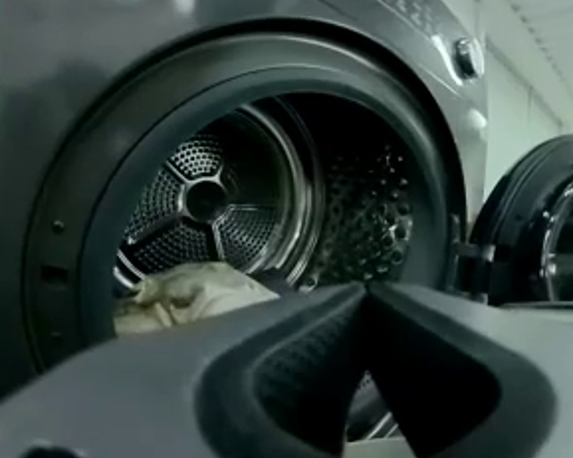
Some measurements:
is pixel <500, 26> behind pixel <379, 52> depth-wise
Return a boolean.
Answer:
true
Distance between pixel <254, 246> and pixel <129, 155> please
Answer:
58.7 cm
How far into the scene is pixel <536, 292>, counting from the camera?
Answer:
31.7 cm
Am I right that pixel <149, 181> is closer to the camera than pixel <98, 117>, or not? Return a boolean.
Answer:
false
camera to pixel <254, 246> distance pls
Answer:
76.4 cm
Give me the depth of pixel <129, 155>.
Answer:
18.4 cm
